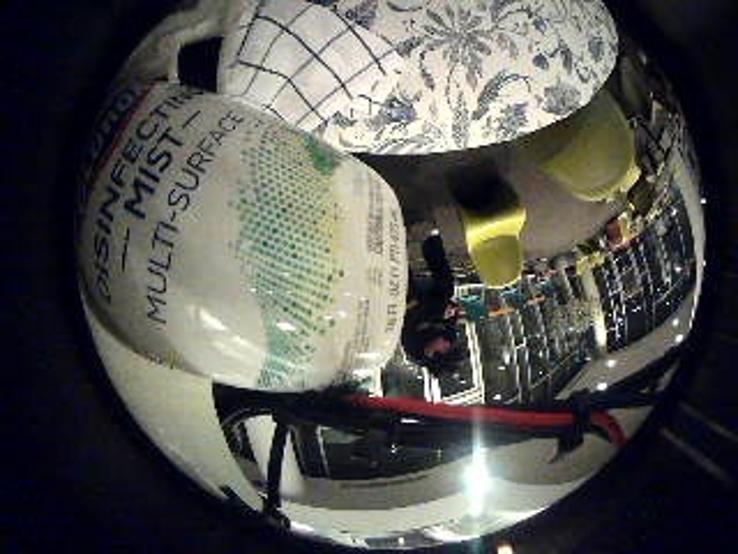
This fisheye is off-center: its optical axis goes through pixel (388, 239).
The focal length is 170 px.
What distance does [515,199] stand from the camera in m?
1.14

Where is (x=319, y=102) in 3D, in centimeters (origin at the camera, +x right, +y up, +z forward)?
(-10.2, 18.4, 19.6)

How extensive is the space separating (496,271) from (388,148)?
1.44 meters

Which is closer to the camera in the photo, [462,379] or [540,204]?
[540,204]

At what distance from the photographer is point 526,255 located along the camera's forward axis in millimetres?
2895

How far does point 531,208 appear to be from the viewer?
1.76 m

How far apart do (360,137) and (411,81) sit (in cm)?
12.0

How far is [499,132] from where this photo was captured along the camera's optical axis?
26.4 cm

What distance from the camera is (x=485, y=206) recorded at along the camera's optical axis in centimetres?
128.3

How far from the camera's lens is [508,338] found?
2361 mm

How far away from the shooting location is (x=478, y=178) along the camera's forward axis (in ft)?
4.46

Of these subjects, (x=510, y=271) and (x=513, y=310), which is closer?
(x=510, y=271)

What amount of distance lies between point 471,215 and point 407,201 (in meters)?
0.58

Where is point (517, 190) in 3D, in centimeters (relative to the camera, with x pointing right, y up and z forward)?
(126.9, 43.6, 148.4)

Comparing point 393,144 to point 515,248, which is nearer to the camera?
point 393,144

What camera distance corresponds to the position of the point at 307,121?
219 millimetres

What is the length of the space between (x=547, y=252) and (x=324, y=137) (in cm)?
406.4

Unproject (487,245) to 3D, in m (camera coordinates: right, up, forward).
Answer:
(0.861, -0.108, 1.438)

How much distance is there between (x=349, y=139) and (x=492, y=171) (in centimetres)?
142.9

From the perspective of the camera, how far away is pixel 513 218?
44.99 inches

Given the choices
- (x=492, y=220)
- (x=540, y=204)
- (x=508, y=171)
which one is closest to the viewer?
(x=492, y=220)

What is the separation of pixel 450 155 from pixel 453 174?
18.6 centimetres

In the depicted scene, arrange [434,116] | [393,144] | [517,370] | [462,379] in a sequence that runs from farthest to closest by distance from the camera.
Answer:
[462,379], [517,370], [393,144], [434,116]
